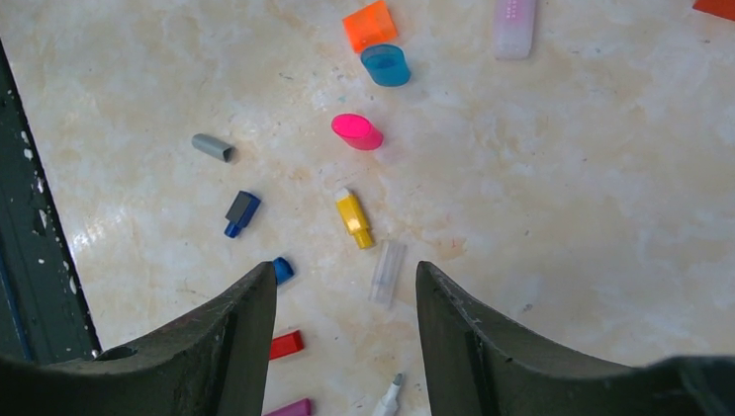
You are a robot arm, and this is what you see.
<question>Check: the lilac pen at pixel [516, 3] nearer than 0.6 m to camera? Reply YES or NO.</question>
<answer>YES</answer>
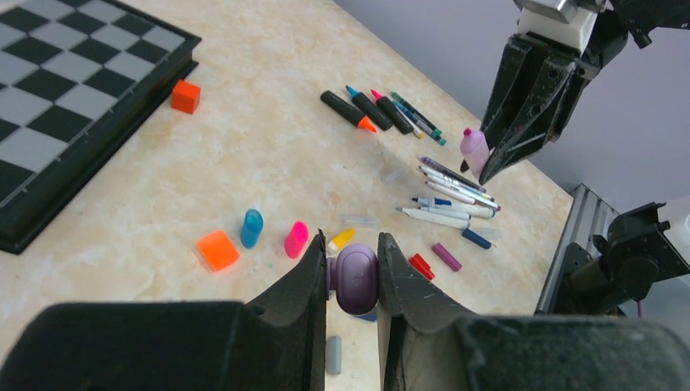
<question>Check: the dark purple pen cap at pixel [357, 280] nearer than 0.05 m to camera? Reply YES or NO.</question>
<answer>NO</answer>
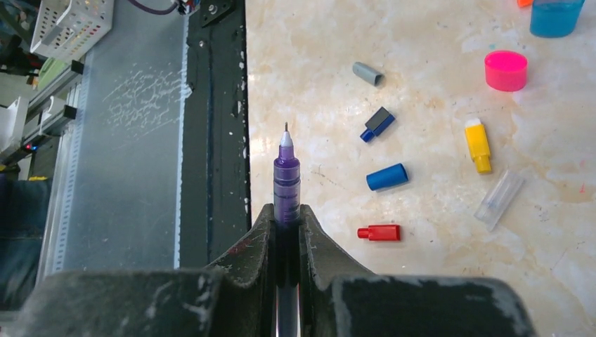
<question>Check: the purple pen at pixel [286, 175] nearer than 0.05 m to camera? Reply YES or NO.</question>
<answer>NO</answer>
